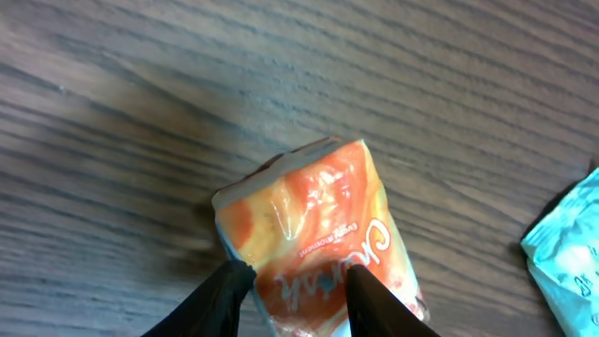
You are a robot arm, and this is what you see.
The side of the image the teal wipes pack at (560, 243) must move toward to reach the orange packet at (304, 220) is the left.
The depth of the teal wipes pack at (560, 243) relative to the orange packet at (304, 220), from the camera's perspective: farther.
